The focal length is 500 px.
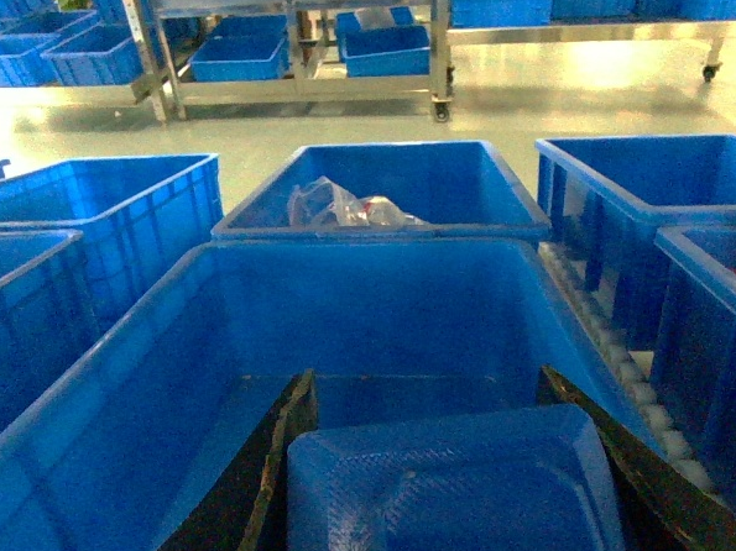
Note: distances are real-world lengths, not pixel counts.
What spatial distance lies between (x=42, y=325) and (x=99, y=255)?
137 millimetres

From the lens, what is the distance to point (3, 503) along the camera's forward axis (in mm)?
238

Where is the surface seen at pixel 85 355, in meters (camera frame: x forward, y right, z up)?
(0.315, -0.177, -0.050)

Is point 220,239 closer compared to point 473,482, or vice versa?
point 473,482

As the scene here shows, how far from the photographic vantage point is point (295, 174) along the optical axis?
0.820m

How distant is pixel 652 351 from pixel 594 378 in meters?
0.339

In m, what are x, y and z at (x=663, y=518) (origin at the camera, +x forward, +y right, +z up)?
(0.060, 0.037, -0.030)

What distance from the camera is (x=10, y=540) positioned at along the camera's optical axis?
241 mm

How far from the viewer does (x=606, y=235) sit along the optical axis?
0.597m

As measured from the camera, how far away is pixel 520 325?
427mm

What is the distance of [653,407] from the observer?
480 millimetres

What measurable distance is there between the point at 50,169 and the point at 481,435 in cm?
107.5

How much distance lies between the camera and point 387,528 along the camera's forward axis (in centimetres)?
6.1

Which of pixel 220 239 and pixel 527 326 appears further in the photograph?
pixel 220 239

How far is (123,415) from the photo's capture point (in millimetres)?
336

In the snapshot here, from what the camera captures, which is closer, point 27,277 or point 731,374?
point 731,374

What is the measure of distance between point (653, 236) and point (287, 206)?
496 mm
